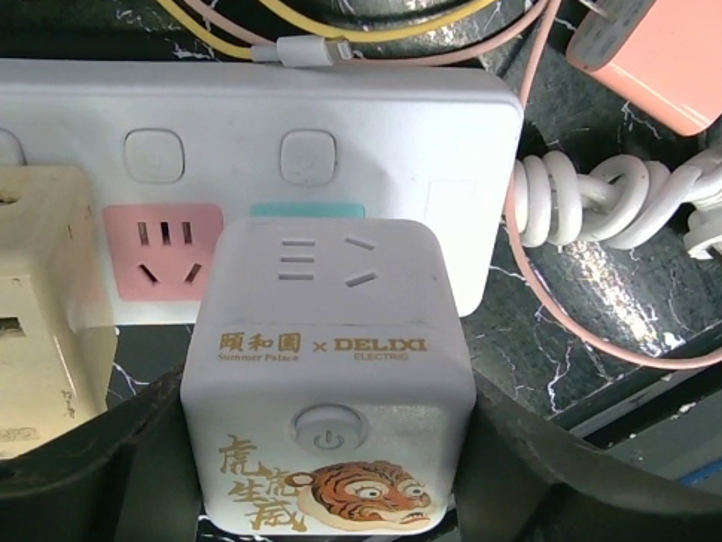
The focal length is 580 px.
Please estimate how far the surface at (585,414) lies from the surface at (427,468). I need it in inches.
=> 8.0
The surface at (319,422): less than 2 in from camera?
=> no
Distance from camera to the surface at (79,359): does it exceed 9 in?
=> no
